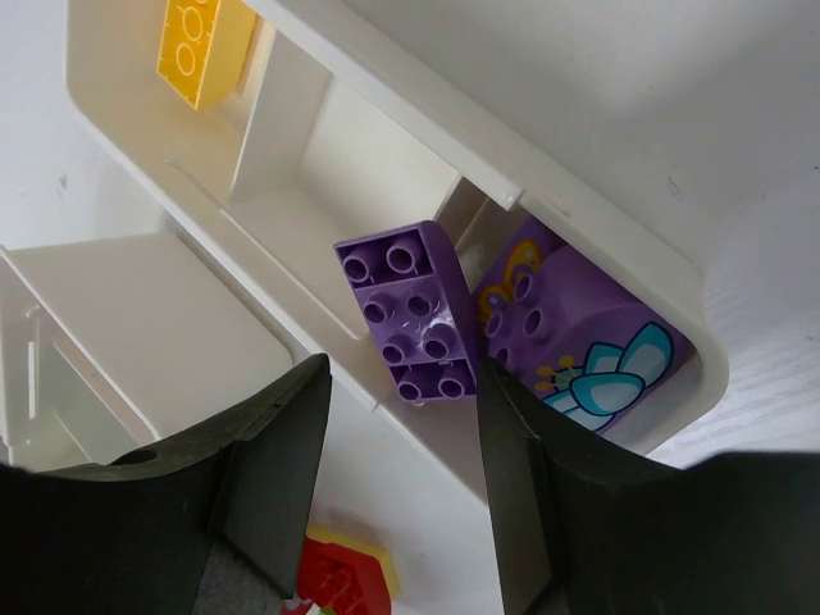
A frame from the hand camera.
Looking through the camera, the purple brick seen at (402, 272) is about 14.7 cm away.
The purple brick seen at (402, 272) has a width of 3.3 cm.
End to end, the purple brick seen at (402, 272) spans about 5.7 cm.
